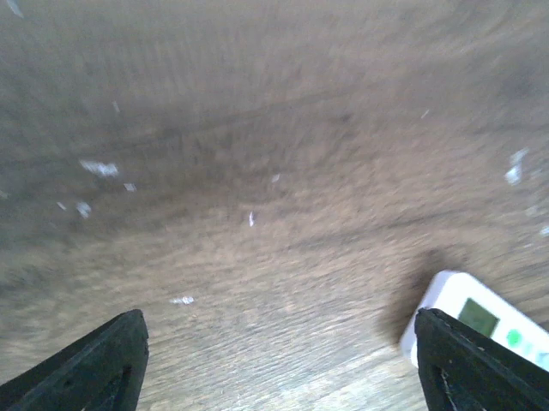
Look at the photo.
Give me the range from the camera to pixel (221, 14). 16.5 cm
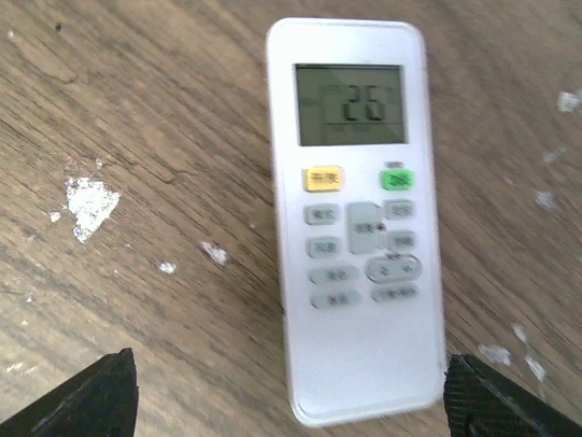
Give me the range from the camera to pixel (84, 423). 7.6 cm
